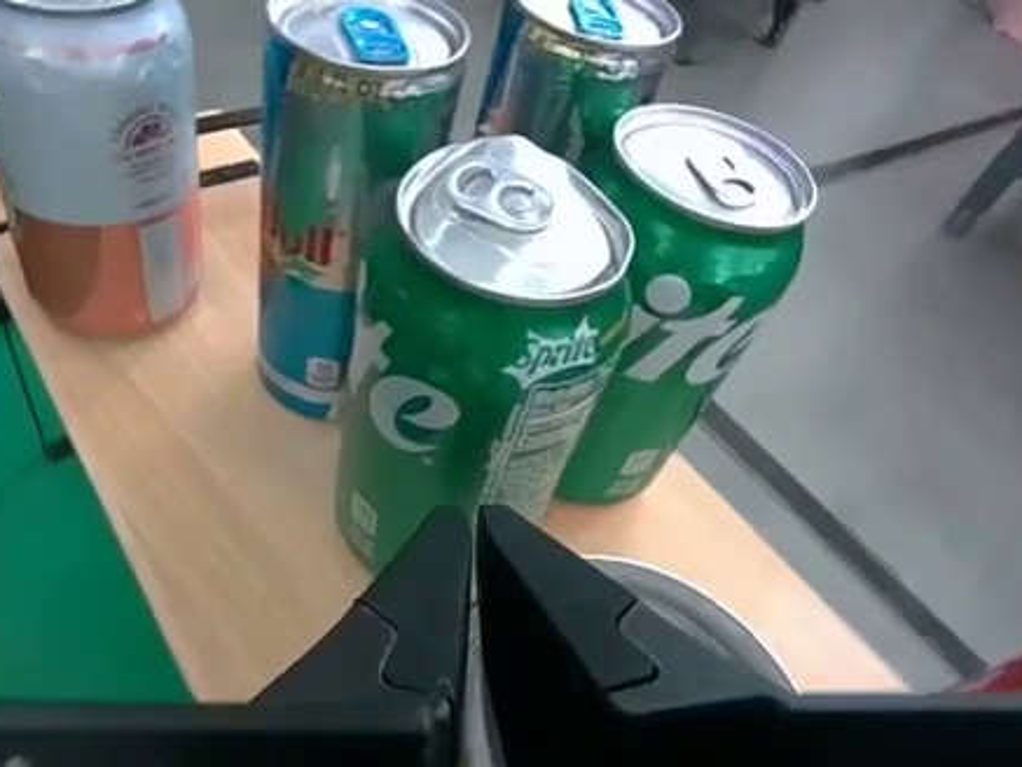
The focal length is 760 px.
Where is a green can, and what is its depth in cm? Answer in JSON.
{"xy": [709, 185], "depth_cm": 18.7}
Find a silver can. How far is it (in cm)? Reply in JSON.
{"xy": [80, 61], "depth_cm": 20.1}
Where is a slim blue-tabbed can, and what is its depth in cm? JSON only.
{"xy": [366, 57], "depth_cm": 18.2}
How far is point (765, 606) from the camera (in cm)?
25.5
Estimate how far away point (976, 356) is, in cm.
193.4
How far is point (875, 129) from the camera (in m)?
2.670
